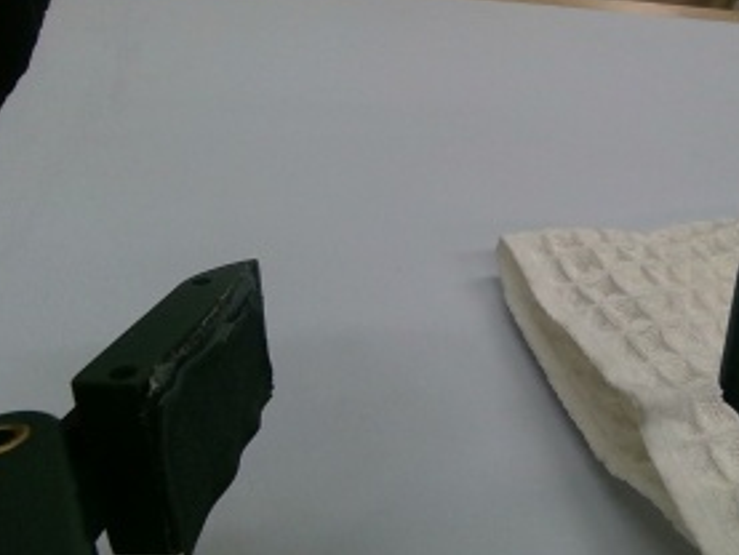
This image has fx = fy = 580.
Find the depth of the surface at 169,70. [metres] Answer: 0.260 metres.
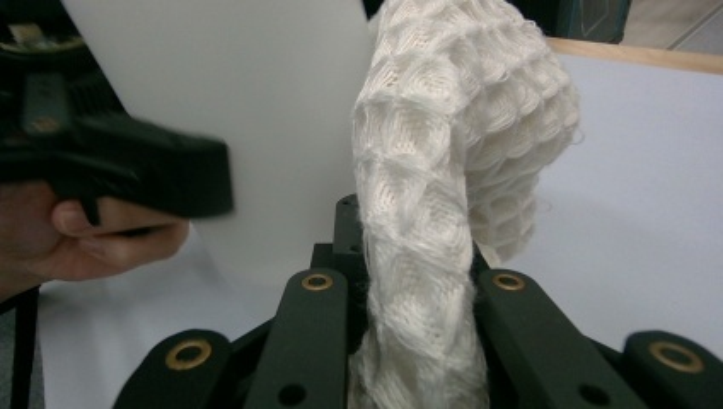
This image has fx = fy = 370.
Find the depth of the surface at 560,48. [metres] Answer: 0.421 metres.
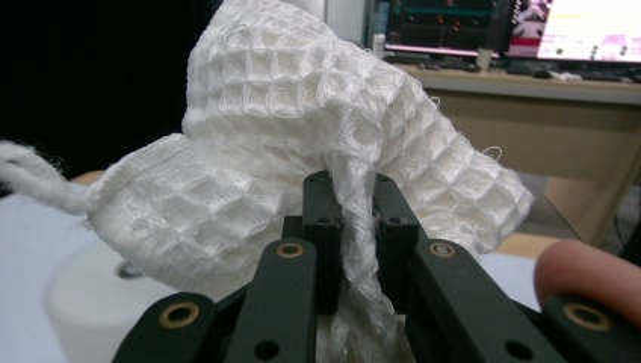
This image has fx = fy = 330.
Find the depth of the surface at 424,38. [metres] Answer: 2.050 metres.
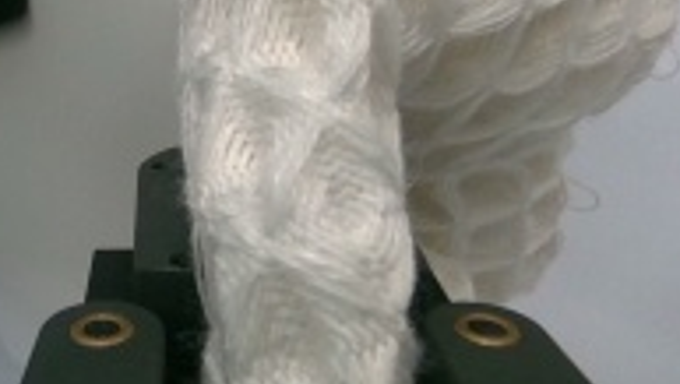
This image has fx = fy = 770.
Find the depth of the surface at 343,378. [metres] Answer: 0.068 metres.
